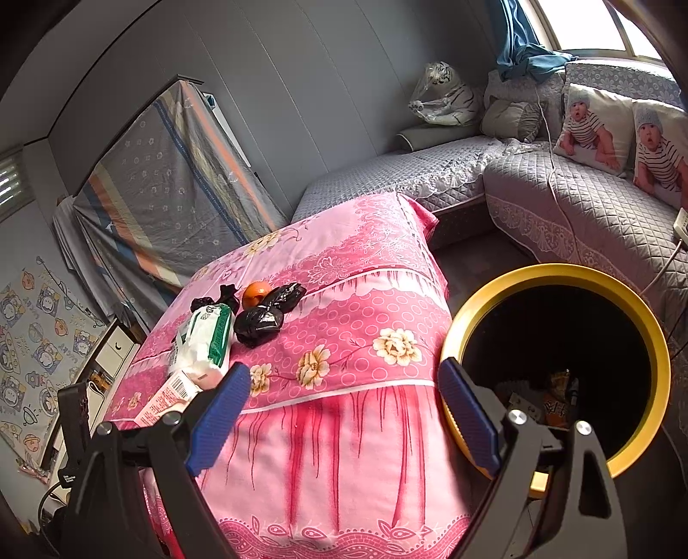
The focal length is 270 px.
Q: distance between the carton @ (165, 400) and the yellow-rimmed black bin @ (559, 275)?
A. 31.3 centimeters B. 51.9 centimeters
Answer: B
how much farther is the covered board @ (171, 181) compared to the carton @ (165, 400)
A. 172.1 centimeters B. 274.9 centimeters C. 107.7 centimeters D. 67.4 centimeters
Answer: C
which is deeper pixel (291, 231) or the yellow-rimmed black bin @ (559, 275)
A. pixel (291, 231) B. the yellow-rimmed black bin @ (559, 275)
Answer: A
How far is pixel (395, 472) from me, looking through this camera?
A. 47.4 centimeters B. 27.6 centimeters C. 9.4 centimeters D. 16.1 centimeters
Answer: D
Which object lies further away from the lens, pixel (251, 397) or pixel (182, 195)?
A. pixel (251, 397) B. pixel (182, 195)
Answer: B
